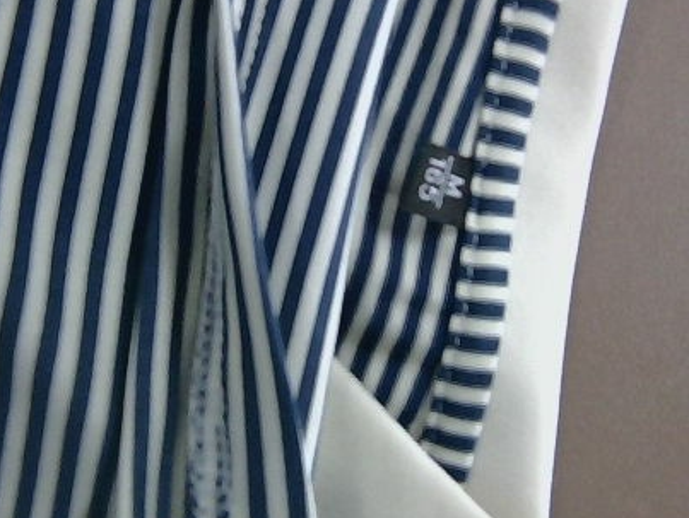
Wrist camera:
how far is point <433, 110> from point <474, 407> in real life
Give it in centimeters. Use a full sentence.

Taking depth into account, point <474, 407> and point <433, 110> are 5.8 centimeters apart.

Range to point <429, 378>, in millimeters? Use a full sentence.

The camera is separated from point <429, 378> by 156 millimeters.

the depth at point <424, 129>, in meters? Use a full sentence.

Point <424, 129> is at a depth of 0.153 meters.

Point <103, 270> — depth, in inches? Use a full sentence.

Measured from the camera, point <103, 270> is 5.2 inches away.

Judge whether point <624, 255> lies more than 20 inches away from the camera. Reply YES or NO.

NO

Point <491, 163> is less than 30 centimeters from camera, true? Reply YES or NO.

YES

